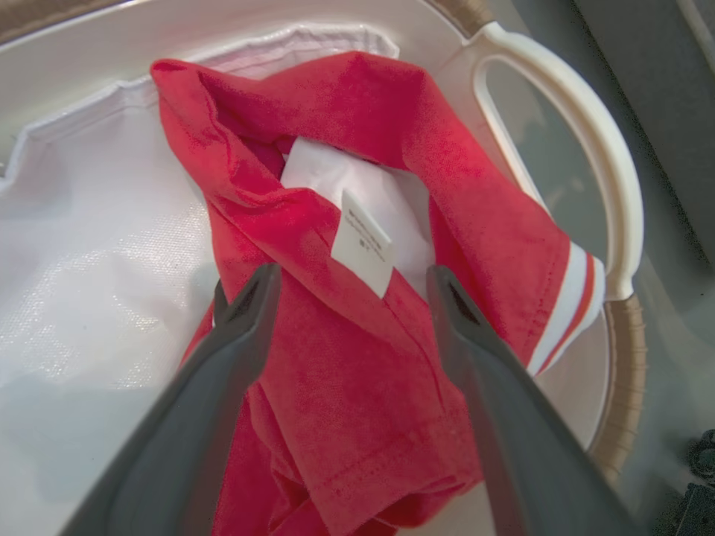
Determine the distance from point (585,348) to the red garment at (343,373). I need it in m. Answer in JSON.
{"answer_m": 0.105}

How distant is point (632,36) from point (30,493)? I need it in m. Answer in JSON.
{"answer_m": 0.466}

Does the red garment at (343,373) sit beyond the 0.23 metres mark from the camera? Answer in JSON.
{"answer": false}

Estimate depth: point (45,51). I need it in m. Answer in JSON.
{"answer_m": 0.104}

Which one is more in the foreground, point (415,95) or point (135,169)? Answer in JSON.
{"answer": "point (415,95)"}

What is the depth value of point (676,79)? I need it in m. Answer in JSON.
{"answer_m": 0.256}

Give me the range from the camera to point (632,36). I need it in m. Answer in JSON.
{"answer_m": 0.266}

